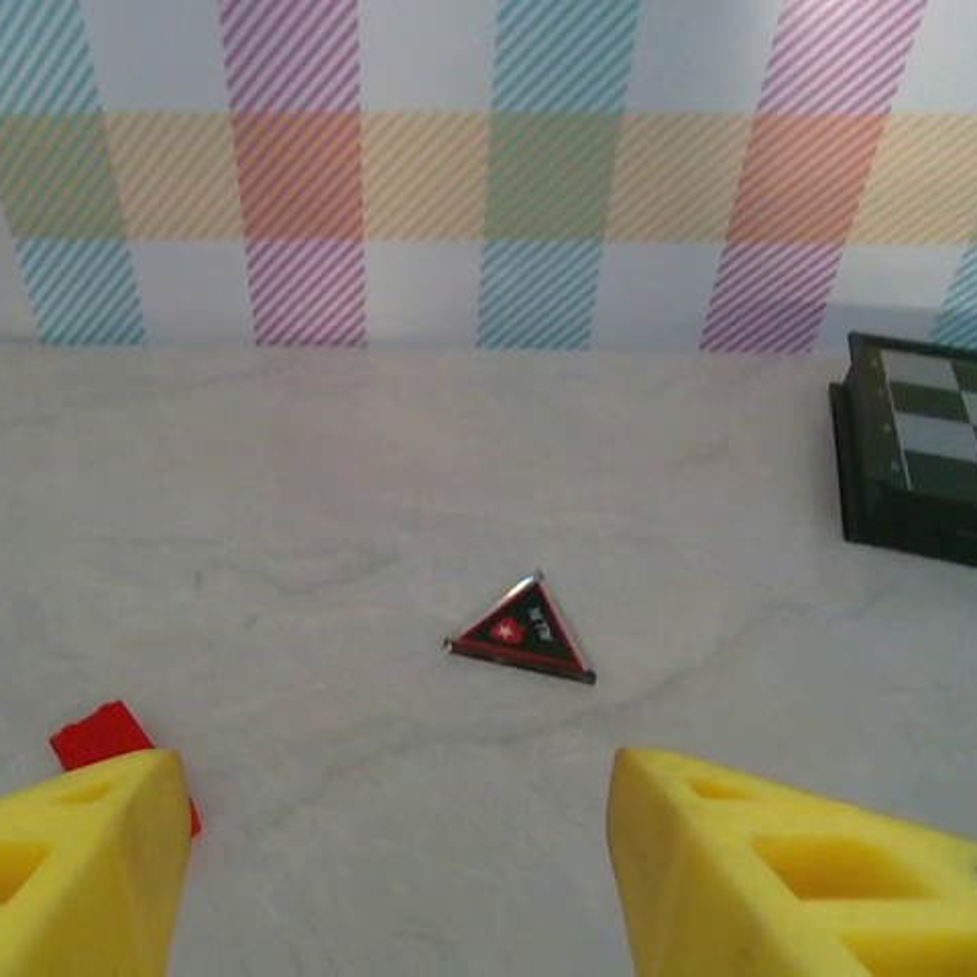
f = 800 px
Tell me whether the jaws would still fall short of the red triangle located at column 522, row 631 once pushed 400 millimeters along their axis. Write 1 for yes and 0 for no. 0
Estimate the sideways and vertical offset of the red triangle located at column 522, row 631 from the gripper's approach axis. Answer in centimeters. 6.1 to the right and 15.3 down
